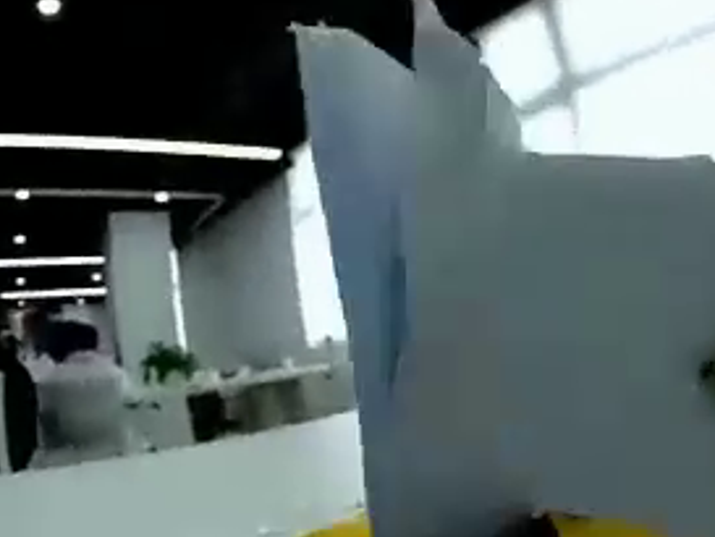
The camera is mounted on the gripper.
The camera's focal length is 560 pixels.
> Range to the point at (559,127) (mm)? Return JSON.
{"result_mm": 2855}
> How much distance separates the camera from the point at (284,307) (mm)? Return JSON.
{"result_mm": 5286}
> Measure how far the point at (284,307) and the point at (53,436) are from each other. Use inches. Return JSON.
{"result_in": 130.2}
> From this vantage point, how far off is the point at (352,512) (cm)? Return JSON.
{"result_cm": 49.3}
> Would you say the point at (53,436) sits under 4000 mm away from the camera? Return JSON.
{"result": true}
